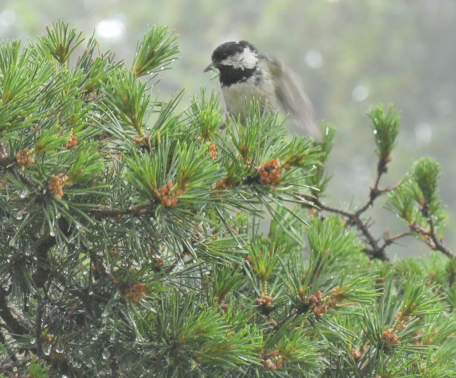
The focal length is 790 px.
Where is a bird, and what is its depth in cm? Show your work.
Location: (260, 85)
Opposite edges: (212, 52), (321, 136)
Apparent size = sqrt((321 - 212)^2 + (136 - 52)^2) = 138 px
Physical size: about 6.5 cm
Depth = focal length * physical size / apparent size = 790 * 6.5 / 138 = 37.2 cm
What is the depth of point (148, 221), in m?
0.220
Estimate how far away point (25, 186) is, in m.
0.212
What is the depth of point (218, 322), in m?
0.216
